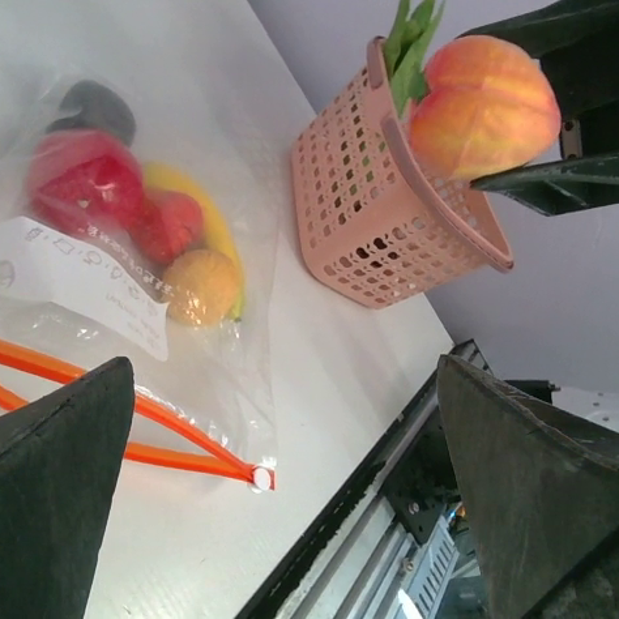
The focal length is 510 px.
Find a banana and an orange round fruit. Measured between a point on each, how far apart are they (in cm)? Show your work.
Banana: at (162, 175), depth ≈ 42.8 cm
Orange round fruit: at (203, 278), depth ≈ 38.4 cm
Difference across the image ≈ 9.9 cm
Depth difference = 42.8 − 38.4 = 4.4 cm
Distance = √(difference across the image² + depth difference²) = √(9.9² + 4.4²) = 10.8 cm
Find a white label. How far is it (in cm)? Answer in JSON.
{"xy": [25, 260], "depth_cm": 26.4}
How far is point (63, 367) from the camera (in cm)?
25.6
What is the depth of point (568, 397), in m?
0.478
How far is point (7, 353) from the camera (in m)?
0.246
